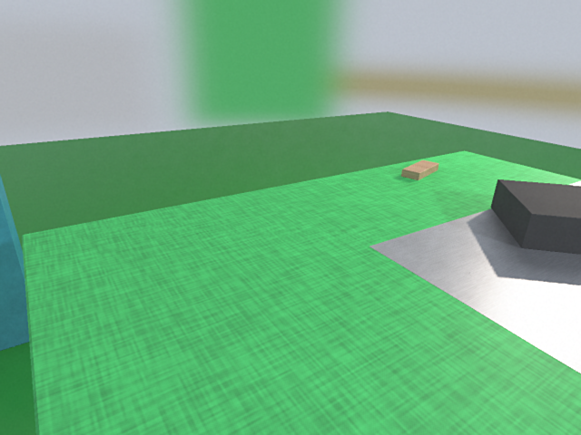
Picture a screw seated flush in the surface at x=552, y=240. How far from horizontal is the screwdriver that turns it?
0 deg.
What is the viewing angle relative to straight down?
66 deg.
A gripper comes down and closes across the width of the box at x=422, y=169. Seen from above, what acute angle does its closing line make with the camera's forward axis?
49 deg.
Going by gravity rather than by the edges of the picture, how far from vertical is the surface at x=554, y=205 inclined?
90 deg.
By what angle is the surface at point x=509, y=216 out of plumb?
0 deg.
